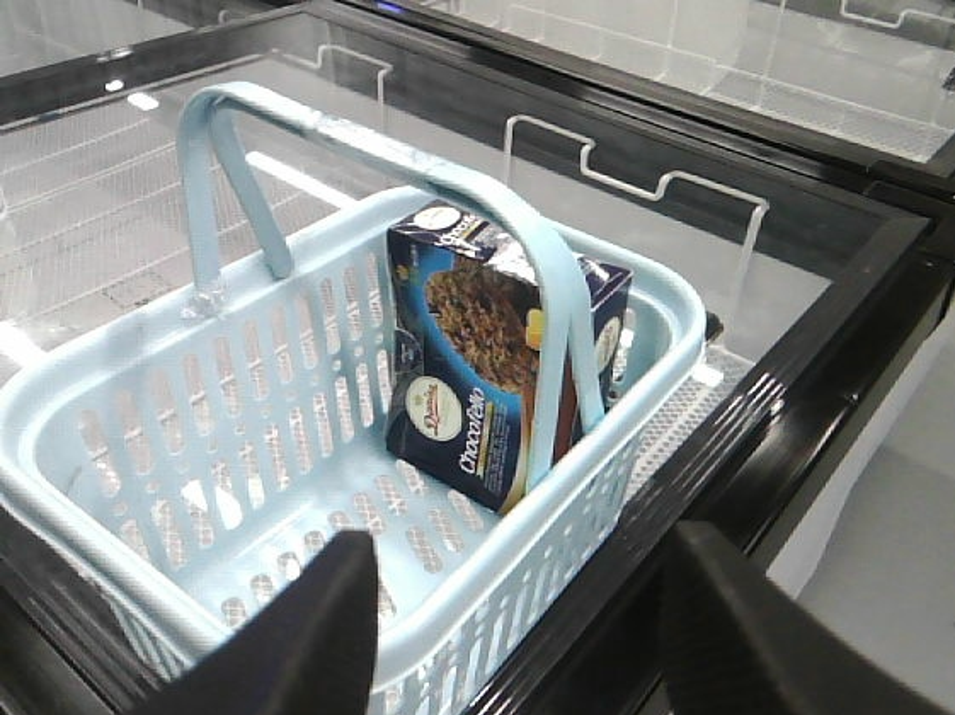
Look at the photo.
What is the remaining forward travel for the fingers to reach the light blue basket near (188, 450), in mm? 270 mm from the fingertips.
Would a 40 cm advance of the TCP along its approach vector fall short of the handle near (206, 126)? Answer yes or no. No
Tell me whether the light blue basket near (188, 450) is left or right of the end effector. Confirmed: left.
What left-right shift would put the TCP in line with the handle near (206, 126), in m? 0.127 m left, more or less.
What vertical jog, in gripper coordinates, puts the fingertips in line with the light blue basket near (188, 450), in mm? Move 115 mm down.
